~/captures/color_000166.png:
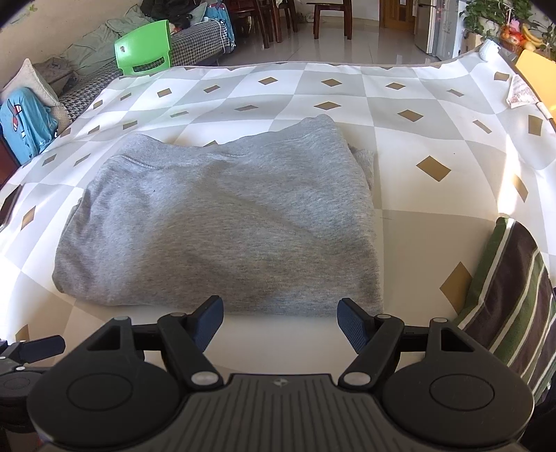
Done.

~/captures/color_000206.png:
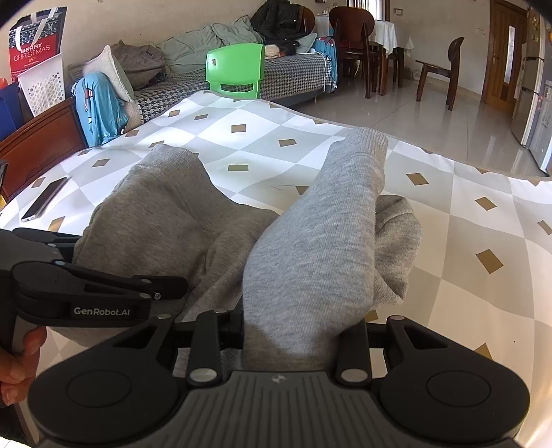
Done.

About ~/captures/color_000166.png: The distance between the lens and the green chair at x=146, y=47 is 717 mm.
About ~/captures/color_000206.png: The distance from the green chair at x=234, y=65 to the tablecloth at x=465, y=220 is 939 mm.
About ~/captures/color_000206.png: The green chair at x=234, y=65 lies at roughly 830 mm from the camera.
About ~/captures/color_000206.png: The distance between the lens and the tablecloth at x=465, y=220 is 383 mm.
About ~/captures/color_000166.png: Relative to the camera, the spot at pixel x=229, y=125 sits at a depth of 418 mm.
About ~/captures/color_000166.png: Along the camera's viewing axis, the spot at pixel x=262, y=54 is 1740 mm out.
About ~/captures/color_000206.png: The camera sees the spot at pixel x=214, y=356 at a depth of 64 mm.
